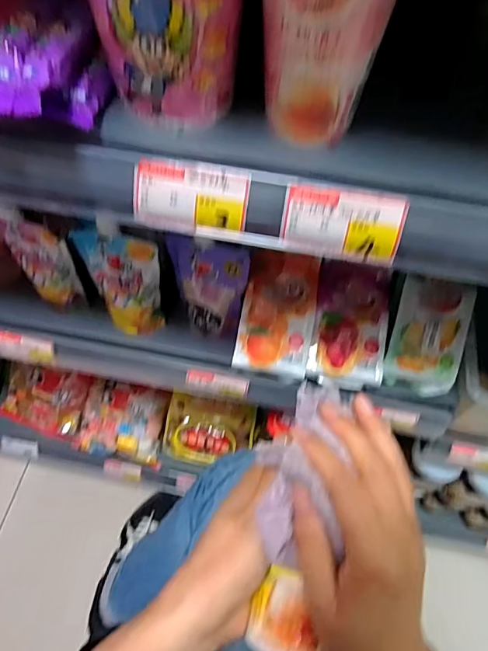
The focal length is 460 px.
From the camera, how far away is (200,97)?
0.266 meters

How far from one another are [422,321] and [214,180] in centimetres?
29.8

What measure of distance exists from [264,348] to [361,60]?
29.8cm

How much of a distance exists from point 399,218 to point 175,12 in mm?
160

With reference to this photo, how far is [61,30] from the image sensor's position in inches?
10.32

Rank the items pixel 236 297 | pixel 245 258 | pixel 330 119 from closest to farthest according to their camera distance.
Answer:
pixel 330 119 → pixel 245 258 → pixel 236 297

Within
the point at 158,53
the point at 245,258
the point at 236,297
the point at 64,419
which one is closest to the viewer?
the point at 158,53

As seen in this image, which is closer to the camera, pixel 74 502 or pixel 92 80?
pixel 92 80

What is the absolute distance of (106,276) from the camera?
0.461m

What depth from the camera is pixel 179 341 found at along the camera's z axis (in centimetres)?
53.6

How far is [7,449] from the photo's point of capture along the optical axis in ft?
2.734

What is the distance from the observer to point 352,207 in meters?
0.270

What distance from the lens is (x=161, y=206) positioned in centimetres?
28.9

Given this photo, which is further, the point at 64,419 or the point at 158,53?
the point at 64,419

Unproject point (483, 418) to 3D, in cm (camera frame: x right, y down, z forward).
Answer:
(29.9, 11.6, 57.0)

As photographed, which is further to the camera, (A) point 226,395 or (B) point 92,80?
(A) point 226,395

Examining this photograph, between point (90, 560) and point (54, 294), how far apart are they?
0.746m

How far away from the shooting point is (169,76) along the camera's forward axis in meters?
0.250

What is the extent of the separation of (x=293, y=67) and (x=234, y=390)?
0.350 meters

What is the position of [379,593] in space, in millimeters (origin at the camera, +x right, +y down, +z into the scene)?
(74, 147, 251)

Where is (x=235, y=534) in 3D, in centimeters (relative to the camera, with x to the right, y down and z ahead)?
(-0.6, 13.4, 29.3)

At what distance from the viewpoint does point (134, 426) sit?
80.8cm

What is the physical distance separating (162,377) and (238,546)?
28.2 centimetres
